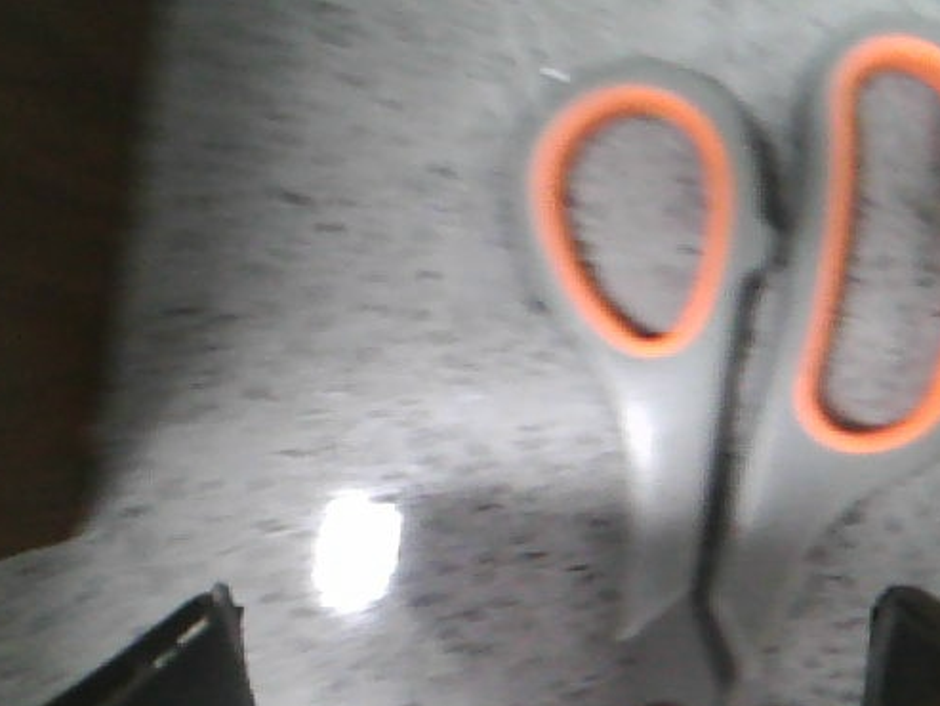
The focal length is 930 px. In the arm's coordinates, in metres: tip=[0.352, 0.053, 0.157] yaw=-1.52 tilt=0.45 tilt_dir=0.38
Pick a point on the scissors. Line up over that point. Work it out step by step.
Scissors: pixel (721, 537)
Spot straight below the gripper: (606, 602)
Gap right in the image ≈ 0.020 m
Gap up in the image ≈ 0.012 m
Image right, in the arm's axes = (cos(yaw), sin(yaw)) = (cos(-1.52), sin(-1.52)) = (0.051, -0.999)
Image up, in the arm's axes = (-sin(yaw), cos(yaw)) = (0.999, 0.051)
Move = gap right · image right + gap up · image up = 0.020 · (0.051, -0.999) + 0.012 · (0.999, 0.051) = (0.013, -0.019) m
Target = tip + move = (0.352, 0.053) + (0.013, -0.019) = (0.365, 0.034) m
Distance to move = √(0.013² + (-0.019)²) = 0.023 m
Lined up already (within 0.02 m)? 0.023 ≥ 0.02, so no
